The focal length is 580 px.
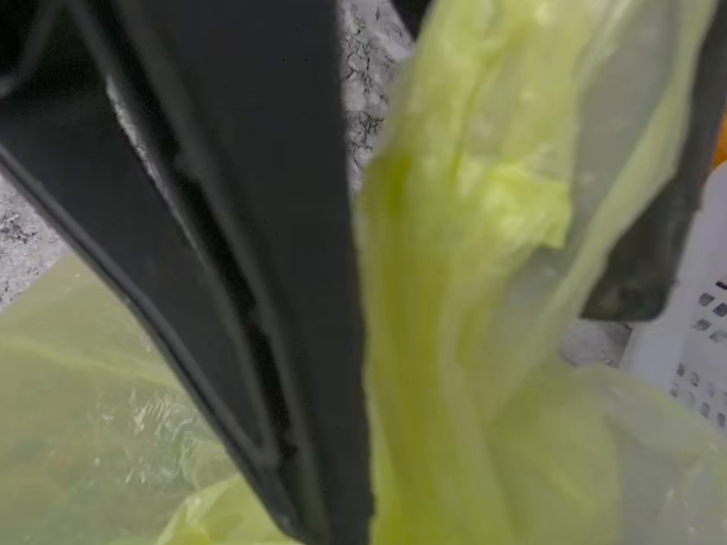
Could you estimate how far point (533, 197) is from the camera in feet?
0.275

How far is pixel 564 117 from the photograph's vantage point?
80mm

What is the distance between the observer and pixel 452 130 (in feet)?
0.272

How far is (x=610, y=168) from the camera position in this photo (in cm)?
8.6

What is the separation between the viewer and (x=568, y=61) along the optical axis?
7.9cm

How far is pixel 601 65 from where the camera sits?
7.9 cm

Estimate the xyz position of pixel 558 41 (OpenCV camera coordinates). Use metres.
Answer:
(0.021, -0.025, 0.078)

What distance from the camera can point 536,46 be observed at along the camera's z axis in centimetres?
7.8

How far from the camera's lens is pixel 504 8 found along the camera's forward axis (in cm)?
7.8

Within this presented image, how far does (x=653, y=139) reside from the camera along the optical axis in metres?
0.085
